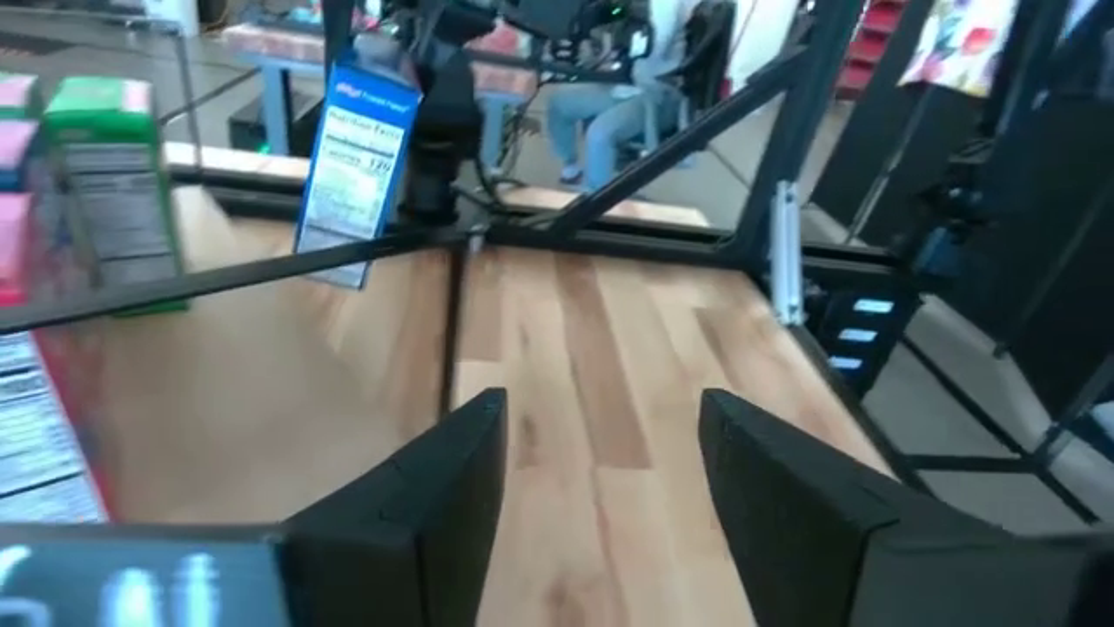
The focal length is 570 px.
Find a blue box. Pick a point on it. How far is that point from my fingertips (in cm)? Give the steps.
Where the fingertips would meet: at (612, 417), depth ≈ 11.0 cm
Blue box: at (373, 96), depth ≈ 29.2 cm
Forward = object depth − fingertip depth = 29.2 − 11.0 = 18.2 cm
Right of the fingertips ≈ -10.8 cm
Down from the fingertips ≈ -13.4 cm
Distance = √(forward² + right² + down²) = √(18.2² + (-10.8)² + (-13.4)²) = 25.0 cm
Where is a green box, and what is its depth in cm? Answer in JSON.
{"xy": [98, 119], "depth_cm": 28.7}
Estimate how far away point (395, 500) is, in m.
0.062
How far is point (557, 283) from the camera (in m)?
0.561
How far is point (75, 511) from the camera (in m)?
0.207
